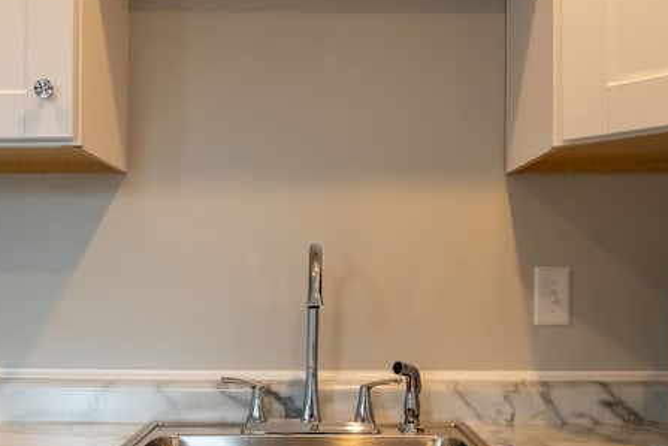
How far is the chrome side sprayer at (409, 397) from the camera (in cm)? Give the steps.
Edges: (404, 361), (414, 434)
Real size ≈ 13.9 cm
Size in pixels = sqrt((414 - 404)^2 + (434 - 361)^2) = 74 px
Focal length ≈ 630 px
Distance = focal length * real size / size in pixels = 630 * 13.9 / 74 = 118.3 cm
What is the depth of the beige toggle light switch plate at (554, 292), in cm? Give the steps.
Edges: (551, 266), (551, 325)
Real size ≈ 12.2 cm
Size in pixels = 325 - 266 = 59 px
Distance = focal length * real size / size in pixels = 630 * 12.2 / 59 = 130.3 cm
